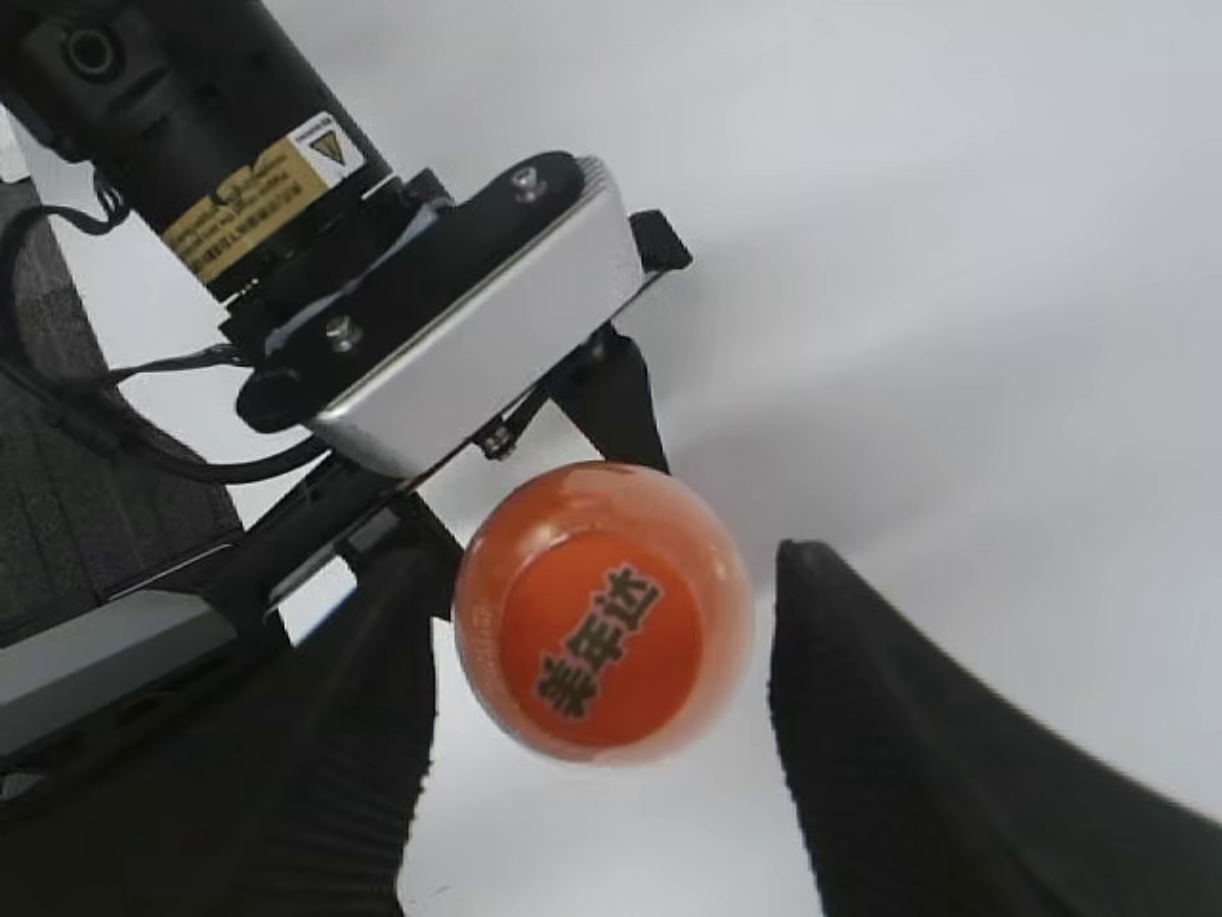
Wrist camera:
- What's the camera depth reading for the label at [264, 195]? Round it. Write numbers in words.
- twenty-two centimetres
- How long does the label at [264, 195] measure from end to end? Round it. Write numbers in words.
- five centimetres
